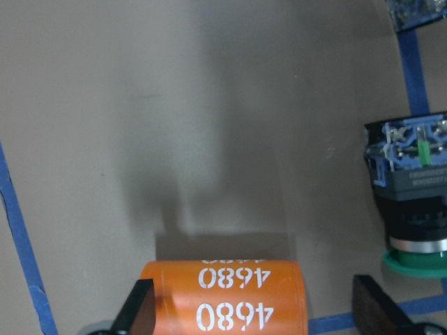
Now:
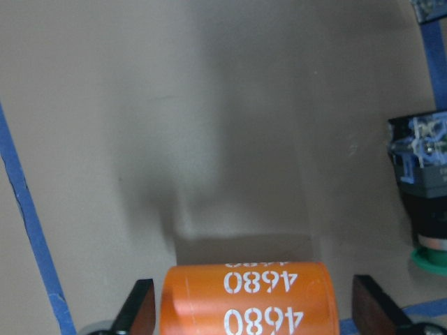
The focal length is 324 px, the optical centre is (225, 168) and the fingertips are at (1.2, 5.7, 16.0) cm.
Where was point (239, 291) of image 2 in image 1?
[213, 286]
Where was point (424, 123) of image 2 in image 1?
[396, 128]
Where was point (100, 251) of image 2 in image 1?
[81, 245]
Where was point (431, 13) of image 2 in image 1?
[407, 22]
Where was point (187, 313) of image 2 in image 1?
[161, 306]
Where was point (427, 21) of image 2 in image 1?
[403, 30]
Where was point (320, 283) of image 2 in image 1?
[291, 280]
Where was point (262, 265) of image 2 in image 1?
[238, 262]
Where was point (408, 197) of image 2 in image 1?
[381, 200]
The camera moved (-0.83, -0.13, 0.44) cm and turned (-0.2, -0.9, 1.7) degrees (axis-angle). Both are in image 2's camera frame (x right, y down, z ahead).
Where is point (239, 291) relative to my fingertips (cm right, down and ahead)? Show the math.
Match in image 1: (213, 286)
Lens distortion: small
With the camera's turn undone = (213, 286) rotated by (0.2, 0.9, -1.7) degrees = (222, 285)
Disparity in x = 222 - 239 = -17 px
Pixels from centre = 222 - 225 = -3 px
Depth = (focal length * move right - pixels from centre * move ahead) / disparity = (324 * (-0.83) - (-3) * 0.44) / (-17) = (-268.92 - (-1.32)) / (-17) = -267.6 / (-17) = 15.7 cm
Right of the camera = (x - centre x) * depth / focal length = (239 - 225) * 15.7 / 324 = 0.7 cm
Down from the camera = (y - centre y) * depth / focal length = (291 - 168) * 15.7 / 324 = 6.0 cm
Offset = (right, down, depth) - fingertips = (0.7, 6.0, 15.7) - (1.2, 5.7, 16.0) = (-0.5, 0.3, -0.3) cm
Is that point where the fingertips would close? yes
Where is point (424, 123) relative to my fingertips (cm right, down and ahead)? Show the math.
Match in image 1: (396, 128)
Lens distortion: small
With the camera's turn undone = (396, 128) rotated by (0.2, 0.9, -1.7) degrees = (401, 121)
Disparity in x = 401 - 424 = -23 px
Pixels from centre = 401 - 225 = 176 px
Depth = (focal length * move right - pixels from centre * move ahead) / disparity = (324 * (-0.83) - 176 * 0.44) / (-23) = (-268.92 - 77.44) / (-23) = -346.36 / (-23) = 15.1 cm
Right of the camera = (x - centre x) * depth / focal length = (424 - 225) * 15.1 / 324 = 9.3 cm
Down from the camera = (y - centre y) * depth / focal length = (123 - 168) * 15.1 / 324 = -2.1 cm
Offset = (right, down, depth) - fingertips = (9.3, -2.1, 15.1) - (1.2, 5.7, 16.0) = (8.1, -7.8, -0.9) cm
Is that point where the fingertips would close? no
